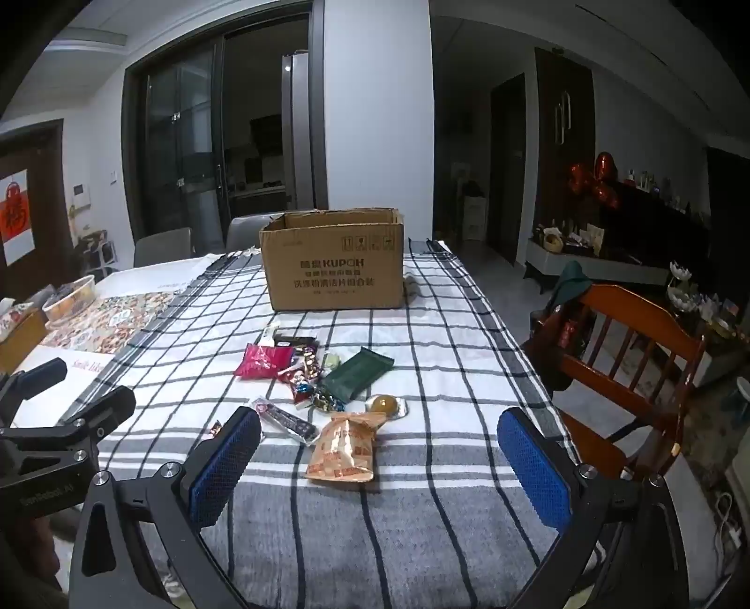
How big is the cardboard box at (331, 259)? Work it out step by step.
Actual size ≈ 22.7 cm
Edges: (263, 261), (403, 257)
Size in pixels = √((403 - 263)² + (261 - 257)²) = 140 px
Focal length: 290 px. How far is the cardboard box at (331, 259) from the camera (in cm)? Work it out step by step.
Depth = focal length · actual size / size in pixels = 290 · 22.7 / 140 = 47.0 cm
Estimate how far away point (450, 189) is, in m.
3.442
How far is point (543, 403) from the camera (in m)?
0.292
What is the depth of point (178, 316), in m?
0.495
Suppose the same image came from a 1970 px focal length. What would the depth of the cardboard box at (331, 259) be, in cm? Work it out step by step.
Depth = focal length · actual size / size in pixels = 1970 · 22.7 / 140 = 319.4 cm
